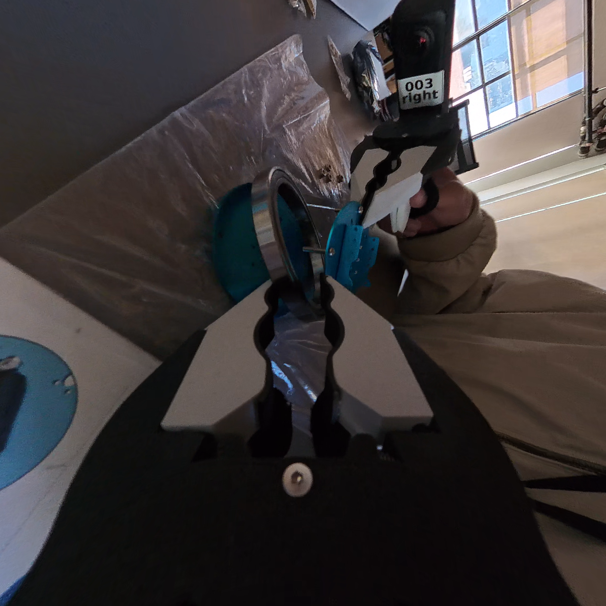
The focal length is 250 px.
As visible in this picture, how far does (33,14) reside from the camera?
0.274 ft

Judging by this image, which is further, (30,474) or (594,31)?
(594,31)

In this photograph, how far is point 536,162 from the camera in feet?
14.588

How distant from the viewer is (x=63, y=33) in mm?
89

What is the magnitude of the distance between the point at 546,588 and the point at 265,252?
110 mm

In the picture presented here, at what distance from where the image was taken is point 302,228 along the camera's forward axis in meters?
0.176

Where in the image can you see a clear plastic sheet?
(164,213)

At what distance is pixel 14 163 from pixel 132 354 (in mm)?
66

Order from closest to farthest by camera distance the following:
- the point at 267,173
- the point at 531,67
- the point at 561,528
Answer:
the point at 267,173 < the point at 561,528 < the point at 531,67

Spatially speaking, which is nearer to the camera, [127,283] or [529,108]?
[127,283]

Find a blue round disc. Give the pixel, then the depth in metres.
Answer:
(233, 249), 0.126 metres

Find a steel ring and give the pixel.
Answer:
(264, 226)

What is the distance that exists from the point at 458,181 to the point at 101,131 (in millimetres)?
292

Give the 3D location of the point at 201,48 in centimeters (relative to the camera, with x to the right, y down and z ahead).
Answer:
(-5.6, -14.1, 14.1)

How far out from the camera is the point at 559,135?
4.382 m

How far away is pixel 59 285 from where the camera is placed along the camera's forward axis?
7.9cm

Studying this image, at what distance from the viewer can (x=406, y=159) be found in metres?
0.214

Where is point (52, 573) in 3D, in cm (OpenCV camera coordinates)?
(-4.1, 4.4, 4.2)

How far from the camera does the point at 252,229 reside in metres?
0.125

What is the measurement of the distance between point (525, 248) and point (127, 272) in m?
3.829
